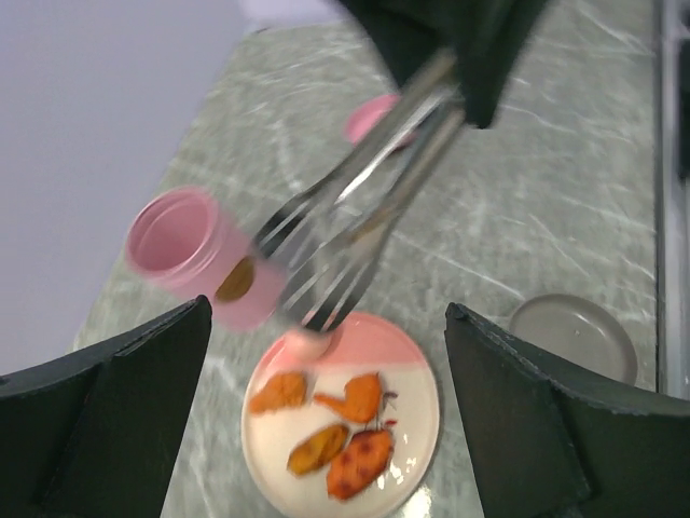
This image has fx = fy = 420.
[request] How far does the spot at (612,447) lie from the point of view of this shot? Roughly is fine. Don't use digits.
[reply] fifty-seven millimetres
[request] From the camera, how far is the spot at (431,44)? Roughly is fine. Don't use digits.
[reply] two hundred seventy-one millimetres
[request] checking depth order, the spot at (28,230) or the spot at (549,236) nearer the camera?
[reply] the spot at (549,236)
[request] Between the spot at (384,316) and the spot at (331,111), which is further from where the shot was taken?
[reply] the spot at (331,111)
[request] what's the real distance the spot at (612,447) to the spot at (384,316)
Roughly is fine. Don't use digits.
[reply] four hundred fourteen millimetres
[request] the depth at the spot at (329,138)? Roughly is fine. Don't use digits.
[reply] six hundred thirty-one millimetres
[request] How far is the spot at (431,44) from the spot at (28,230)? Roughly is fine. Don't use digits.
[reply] five hundred fifty-six millimetres
